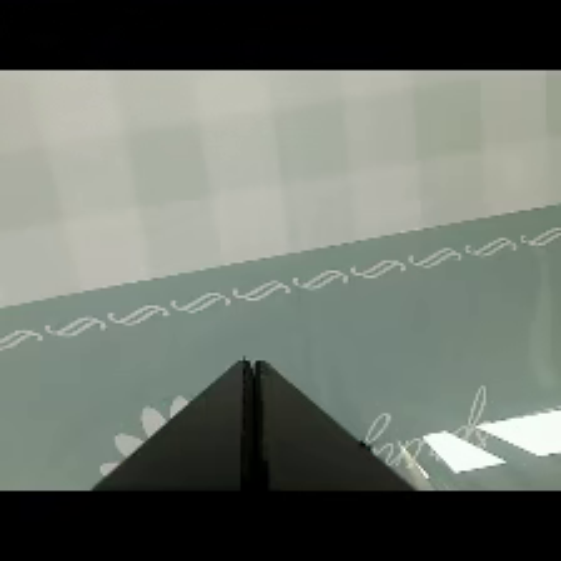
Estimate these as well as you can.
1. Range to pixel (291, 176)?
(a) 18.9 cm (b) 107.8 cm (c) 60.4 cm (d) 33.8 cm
(d)
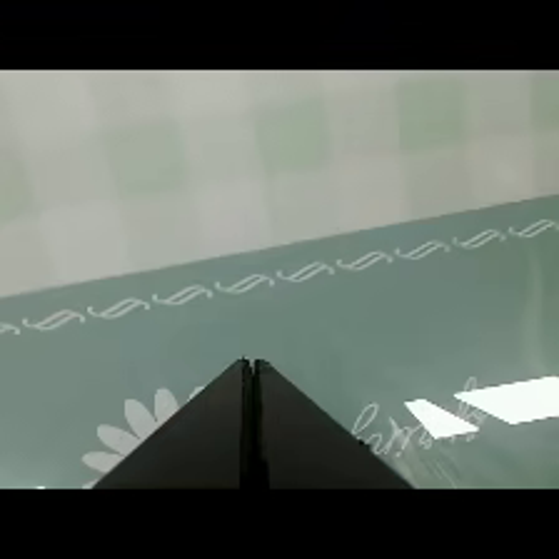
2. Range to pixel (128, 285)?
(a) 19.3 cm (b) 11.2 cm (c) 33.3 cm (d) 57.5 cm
(c)
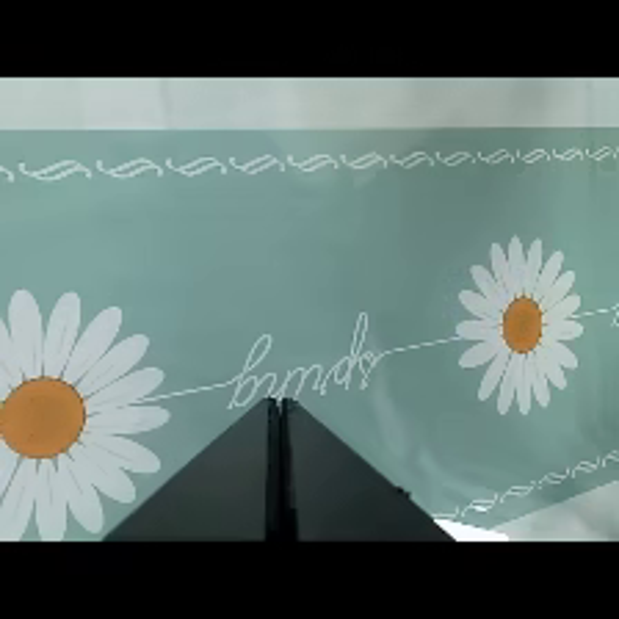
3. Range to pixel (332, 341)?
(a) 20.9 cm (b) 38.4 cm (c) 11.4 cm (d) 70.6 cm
(b)
